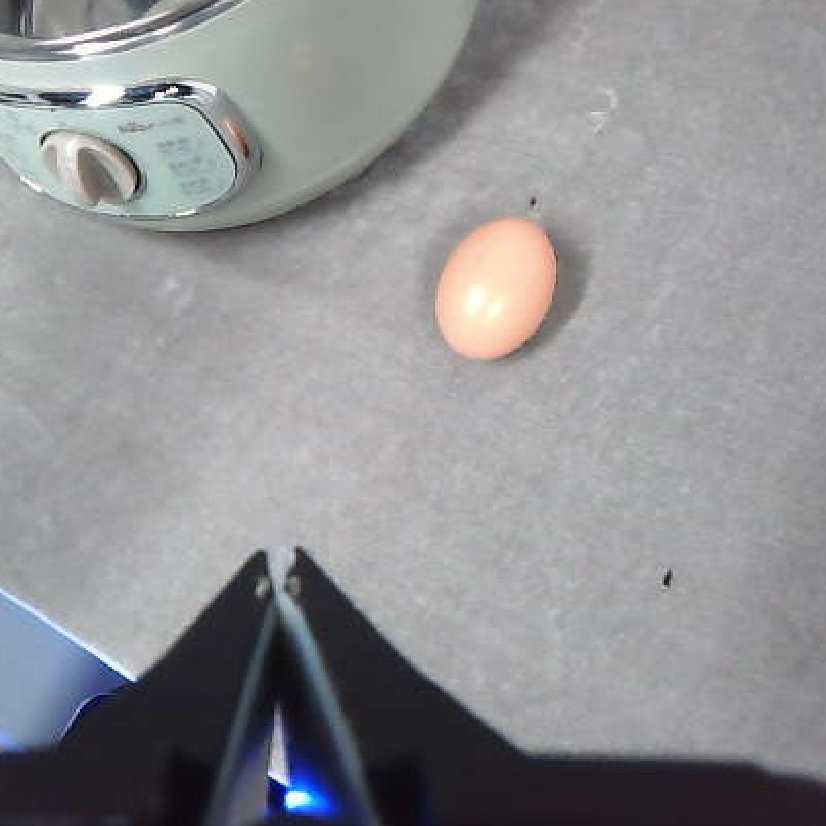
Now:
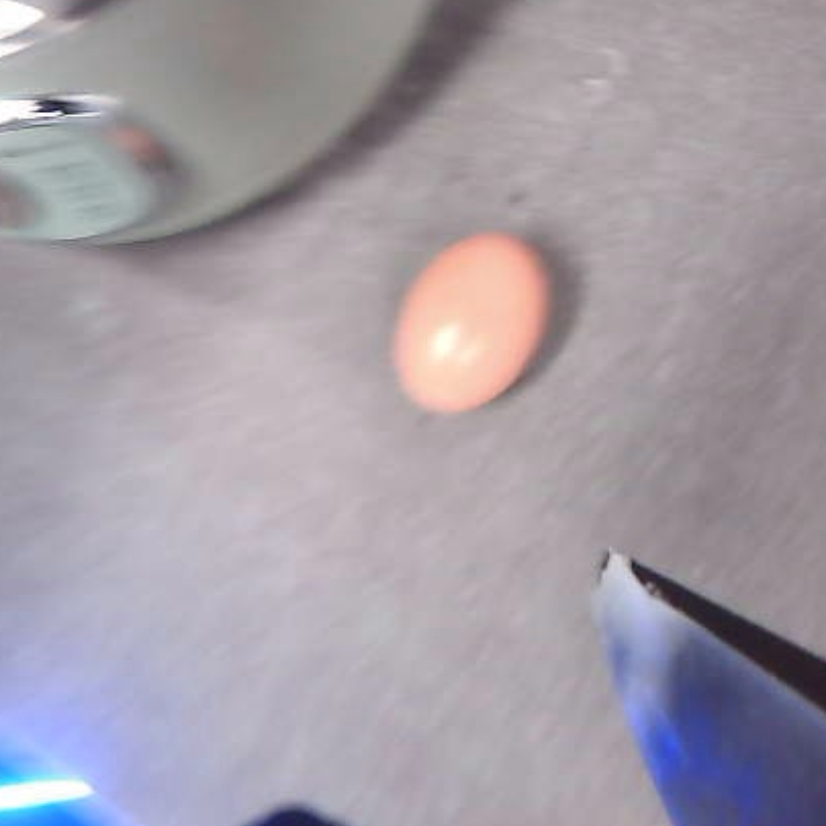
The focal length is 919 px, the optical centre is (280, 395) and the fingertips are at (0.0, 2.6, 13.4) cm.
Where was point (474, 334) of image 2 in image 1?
[499, 297]
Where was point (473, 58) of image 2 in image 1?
[495, 95]
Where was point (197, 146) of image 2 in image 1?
[276, 140]
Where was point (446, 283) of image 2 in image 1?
[477, 254]
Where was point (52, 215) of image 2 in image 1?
[159, 188]
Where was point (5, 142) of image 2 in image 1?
[127, 117]
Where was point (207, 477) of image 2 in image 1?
[271, 423]
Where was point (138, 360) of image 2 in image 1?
[212, 331]
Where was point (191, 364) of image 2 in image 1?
[258, 333]
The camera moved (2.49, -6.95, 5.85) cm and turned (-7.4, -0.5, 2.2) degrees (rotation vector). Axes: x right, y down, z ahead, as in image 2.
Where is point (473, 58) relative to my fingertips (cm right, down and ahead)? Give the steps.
Same point in image 1: (495, 95)
Lens distortion: small
Without the rotation = (495, 95) rotated by (7.4, 0.5, -2.2) degrees = (501, -53)
Parallax in y = -53 − 58 = -111 px
Pixels from centre = -53 − 395 = -448 px
Depth = (focal length × move down − pixels from centre × move ahead) / parallax = (919 × (-6.95) − (-448) × 5.85) / (-111) = (-6387.05 − (-2620.8)) / (-111) = -3766.25 / (-111) = 33.9 cm
Right of the camera = (x − centre x) × depth / focal length = (473 − 280) × 33.9 / 919 = 7.1 cm
Down from the camera = (y − centre y) × depth / focal length = (58 − 395) × 33.9 / 919 = -12.4 cm
From the fingertips = (right, down, depth) − fingertips = (7.1, -12.4, 33.9) − (0.0, 2.6, 13.4) = (7.1, -15.0, 20.5) cm
Would closing now pinch that exact spot? no
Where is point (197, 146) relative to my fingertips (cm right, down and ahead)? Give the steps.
Same point in image 1: (276, 140)
Lens distortion: small
Without the rotation = (276, 140) rotated by (7.4, 0.5, -2.2) degrees = (271, 7)
Parallax in y = 7 − 146 = -139 px
Pixels from centre = 7 − 395 = -388 px
Depth = (focal length × move down − pixels from centre × move ahead) / parallax = (919 × (-6.95) − (-388) × 5.85) / (-139) = (-6387.05 − (-2269.8)) / (-139) = -4117.25 / (-139) = 29.6 cm
Right of the camera = (x − centre x) × depth / focal length = (197 − 280) × 29.6 / 919 = -2.7 cm
Down from the camera = (y − centre y) × depth / focal length = (146 − 395) × 29.6 / 919 = -8.0 cm
From the fingertips = (right, down, depth) − fingertips = (-2.7, -8.0, 29.6) − (0.0, 2.6, 13.4) = (-2.7, -10.6, 16.2) cm
Would closing now pinch that exact spot? no
